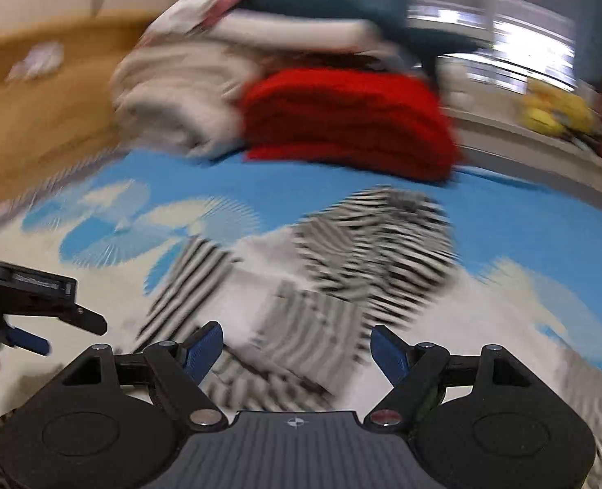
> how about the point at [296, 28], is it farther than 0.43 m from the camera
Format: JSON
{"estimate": true}
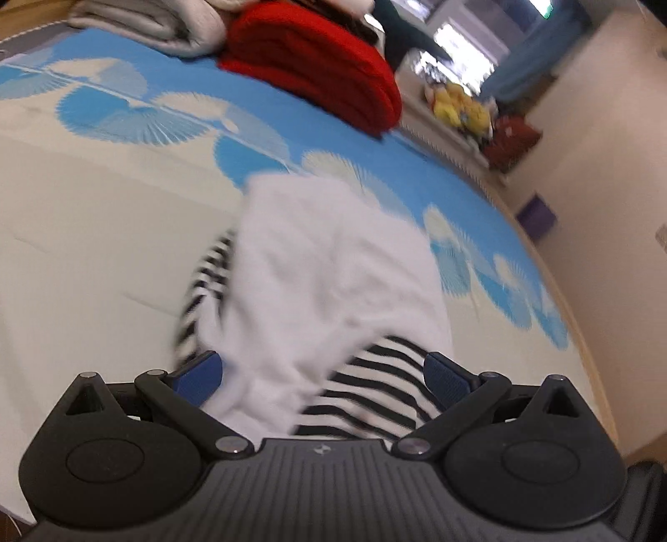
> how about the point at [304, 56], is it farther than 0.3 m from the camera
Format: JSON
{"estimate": true}
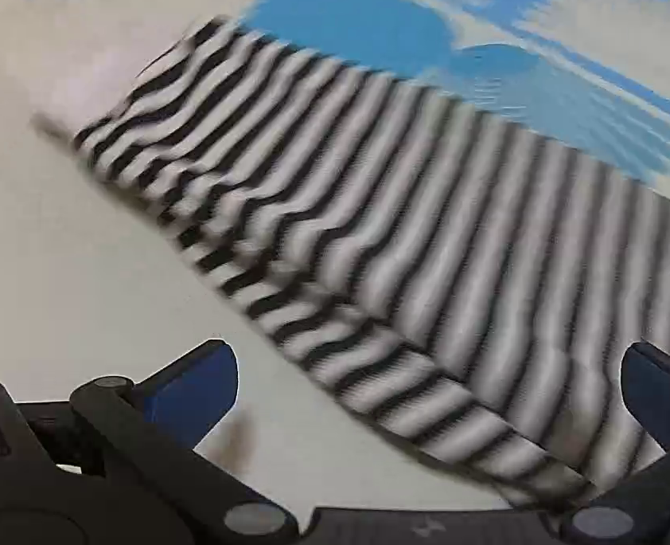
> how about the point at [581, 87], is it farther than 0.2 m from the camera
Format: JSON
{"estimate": true}
